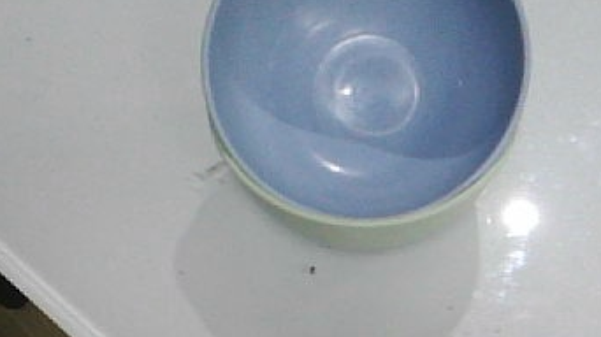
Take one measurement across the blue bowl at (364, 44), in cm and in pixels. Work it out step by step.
Actual size ≈ 13.1 cm
Edges: (207, 91), (524, 38)
Apparent size = √((524 - 207)² + (91 - 38)²) = 321 px
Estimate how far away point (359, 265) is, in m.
0.394
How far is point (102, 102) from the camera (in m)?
0.438
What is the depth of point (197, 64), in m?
0.449
